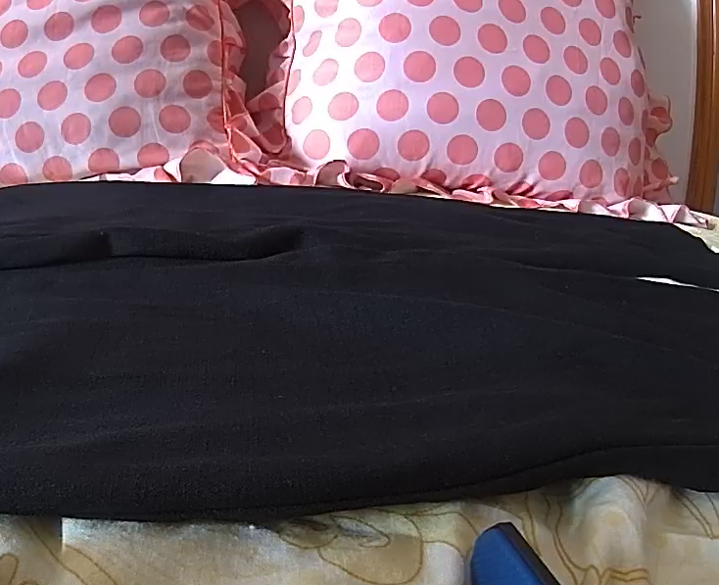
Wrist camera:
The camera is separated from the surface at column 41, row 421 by 14 centimeters.
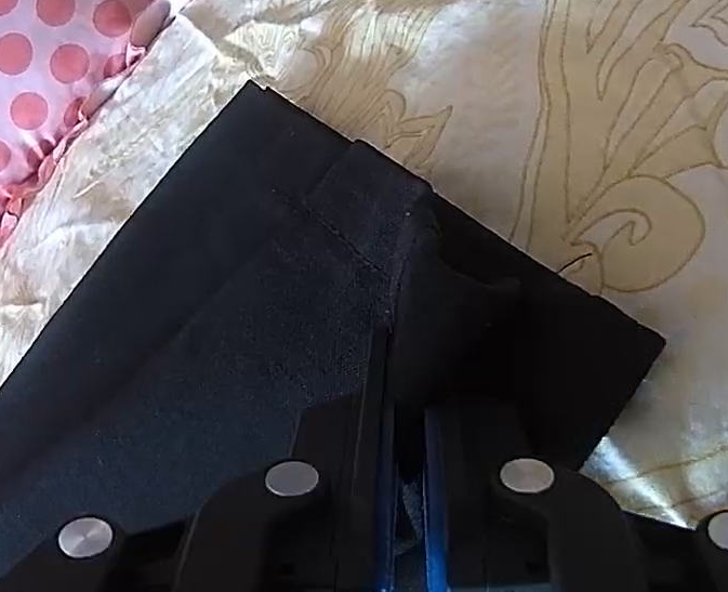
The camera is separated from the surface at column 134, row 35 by 40 centimeters.
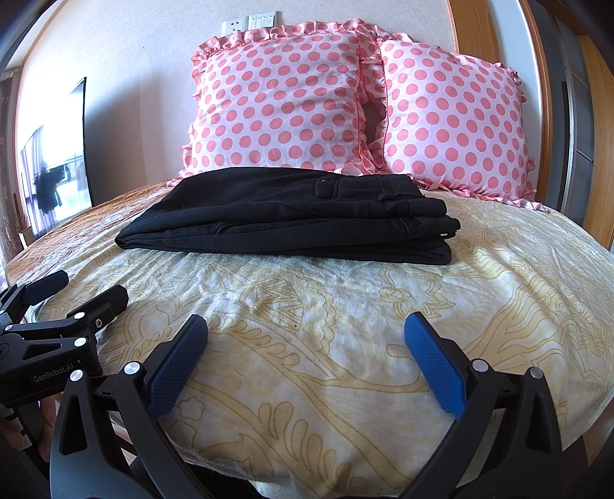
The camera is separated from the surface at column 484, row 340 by 9 centimeters.
